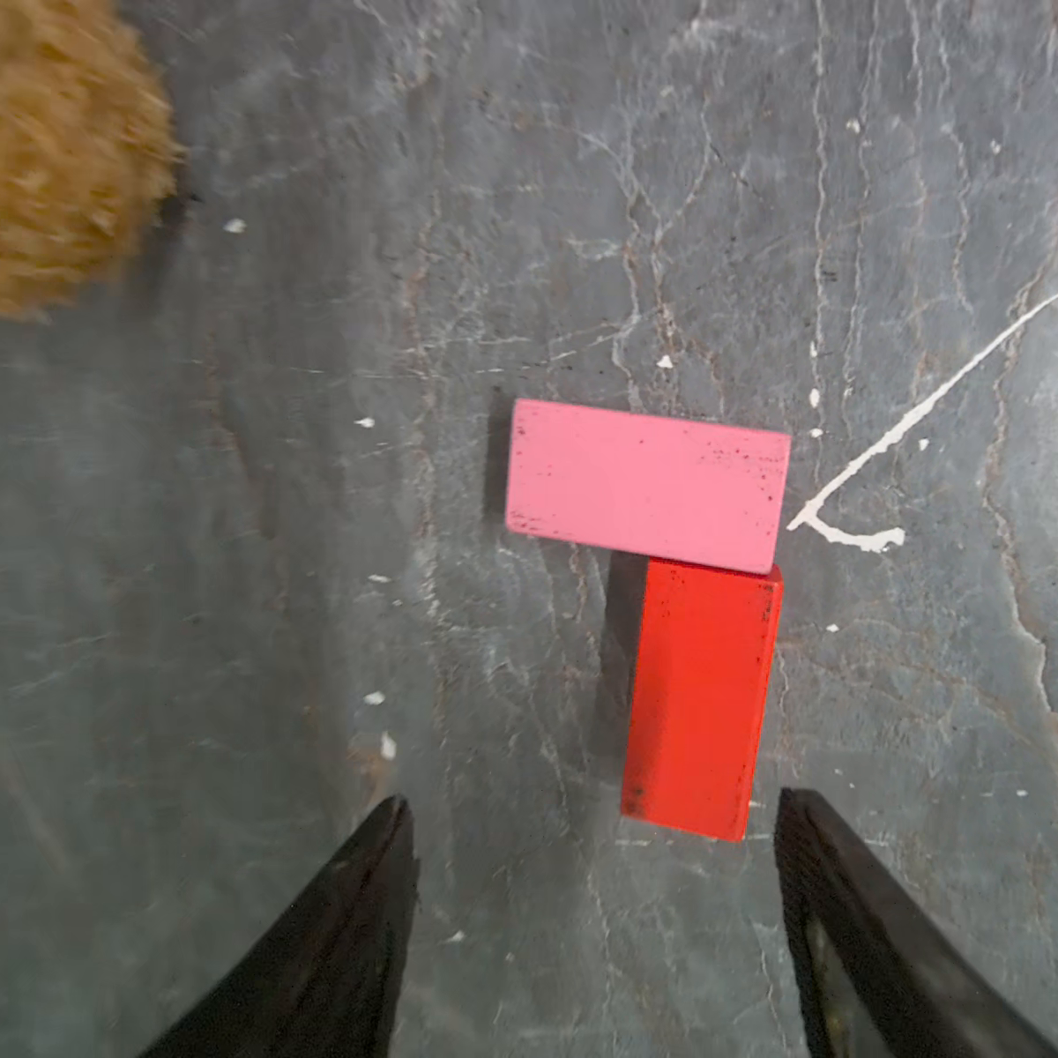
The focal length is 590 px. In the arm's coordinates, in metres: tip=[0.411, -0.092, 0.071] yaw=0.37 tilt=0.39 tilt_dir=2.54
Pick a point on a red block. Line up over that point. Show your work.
Red block: at (704, 700)
Spot straight below the gripper: (641, 709)
Offset right in the picture ≈ 0.014 m
Offset up in the picture ≈ 0.004 m
Picture right, in the arm's axes = (cos(yaw), sin(yaw)) = (cos(0.37), sin(0.37)) = (0.932, 0.362)
Picture up, in the arm's axes = (-sin(yaw), cos(yaw)) = (-0.362, 0.932)
Move = offset right × picture right + offset up × picture up = 0.014 × (0.932, 0.362) + 0.004 × (-0.362, 0.932) = (0.012, 0.009) m
New position = tip + move = (0.411, -0.092) + (0.012, 0.009) = (0.423, -0.083) m
Distance to move = √(0.012² + 0.009²) = 0.015 m
Lined up to begin with (within 0.02 m)? 0.015 < 0.02, so yes
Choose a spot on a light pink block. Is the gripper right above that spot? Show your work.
Light pink block: at (646, 483)
Spot straight below the gripper: (641, 709)
Offset right in the picture ≈ 0.001 m
Offset up in the picture ≈ 0.050 m
Picture right, in the arm's axes = (cos(yaw), sin(yaw)) = (cos(0.37), sin(0.37)) = (0.932, 0.362)
Picture up, in the arm's axes = (-sin(yaw), cos(yaw)) = (-0.362, 0.932)
Move = offset right × picture right + offset up × picture up = 0.001 × (0.932, 0.362) + 0.050 × (-0.362, 0.932) = (-0.017, 0.047) m
New position = tip + move = (0.411, -0.092) + (-0.017, 0.047) = (0.394, -0.045) m
Distance to move = √((-0.017)² + 0.047²) = 0.050 m
Lined up (within 0.02 m)? 0.050 ≥ 0.02, so no
